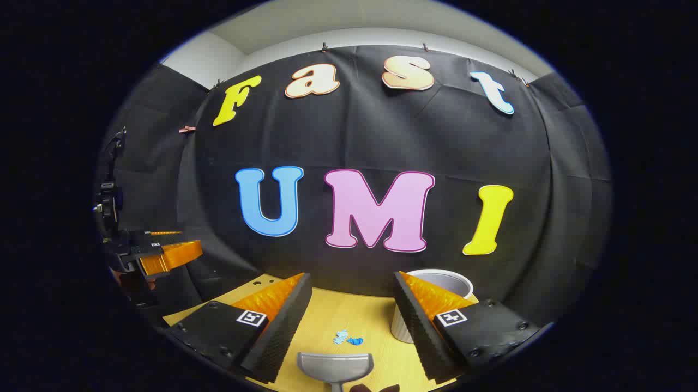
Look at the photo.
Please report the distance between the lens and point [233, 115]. I'd say 0.569 m.
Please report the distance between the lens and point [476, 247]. I'd say 0.486 m.
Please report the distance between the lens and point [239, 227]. I'd say 0.661 m.
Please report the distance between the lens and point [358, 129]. I'd say 0.526 m.
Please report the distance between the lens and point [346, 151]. I'd say 0.542 m.
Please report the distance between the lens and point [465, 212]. I'd say 0.485 m.
